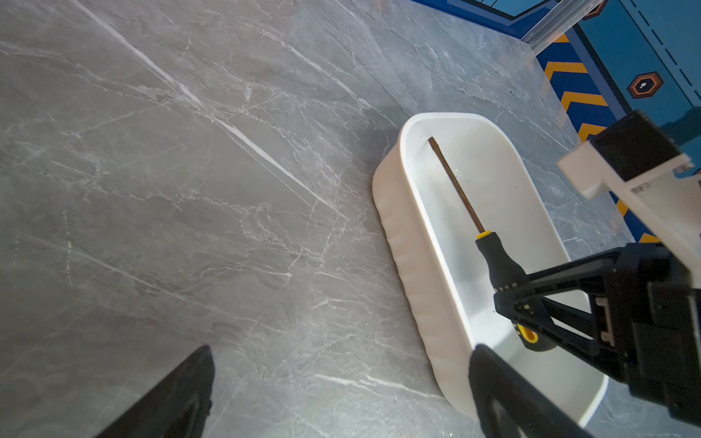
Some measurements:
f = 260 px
Question: How far are the spot at pixel (248, 124) and the white bin at (412, 272) from each other (cm)?
Answer: 18.1 cm

Question: I want to know how far the spot at pixel (248, 124) is from the camera. Report lengths in cm.
Answer: 22.4 cm

Question: Can you tell how far the spot at pixel (530, 18) is from the camera (cm)?
Answer: 58.9 cm

Question: Which one's nearer, the spot at pixel (177, 245) or the white bin at (412, 272)?
Answer: The spot at pixel (177, 245)

Question: 20 cm — is the spot at pixel (348, 59) closer than that to the camera? Answer yes or no.
Answer: No

Question: For this image, determine the depth of the spot at pixel (340, 339). Report lengths in cm.
Answer: 20.2 cm

Question: Find the distance between the spot at pixel (193, 376) and the camera. Report lengths in cm.
Answer: 7.9 cm

